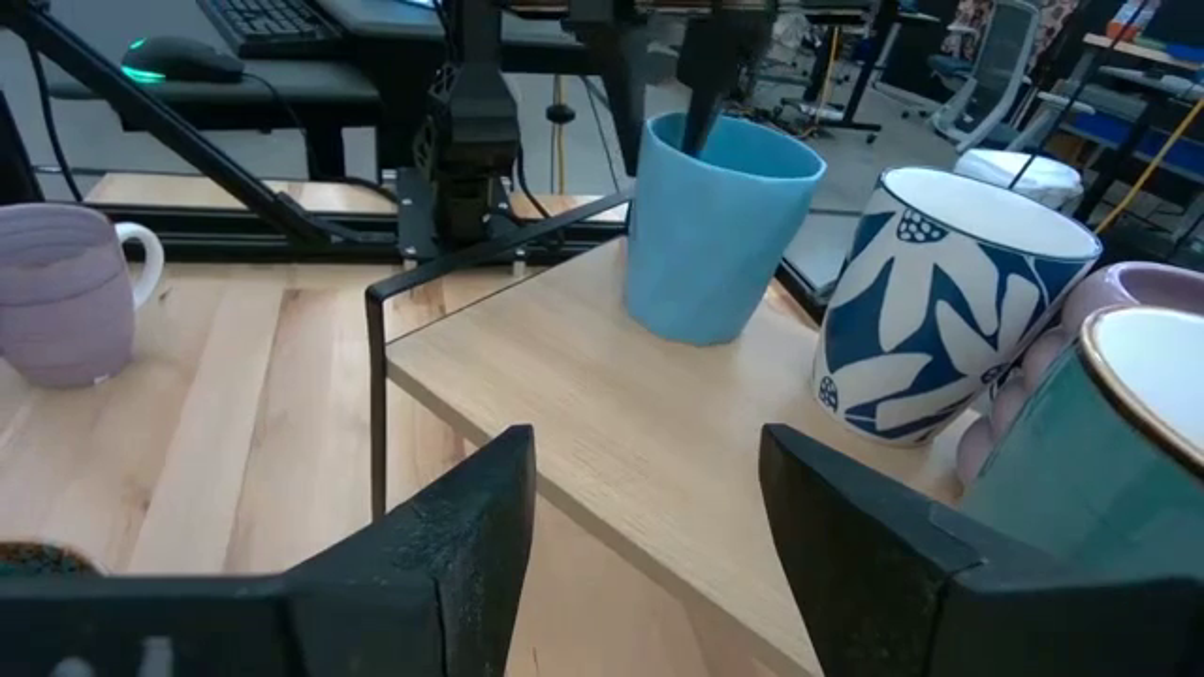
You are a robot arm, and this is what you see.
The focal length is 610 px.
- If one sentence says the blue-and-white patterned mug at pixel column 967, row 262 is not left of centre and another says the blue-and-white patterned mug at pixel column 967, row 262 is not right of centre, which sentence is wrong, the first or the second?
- the second
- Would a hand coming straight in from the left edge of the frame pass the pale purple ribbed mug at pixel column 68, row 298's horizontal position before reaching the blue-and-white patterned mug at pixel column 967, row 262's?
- yes
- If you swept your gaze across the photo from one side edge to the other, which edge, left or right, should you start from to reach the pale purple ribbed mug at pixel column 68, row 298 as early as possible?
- left
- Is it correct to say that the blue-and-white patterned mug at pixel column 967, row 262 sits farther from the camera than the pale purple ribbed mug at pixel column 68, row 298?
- no
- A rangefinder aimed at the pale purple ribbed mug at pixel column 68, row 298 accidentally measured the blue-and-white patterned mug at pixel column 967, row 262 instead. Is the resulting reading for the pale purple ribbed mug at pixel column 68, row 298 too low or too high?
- too low
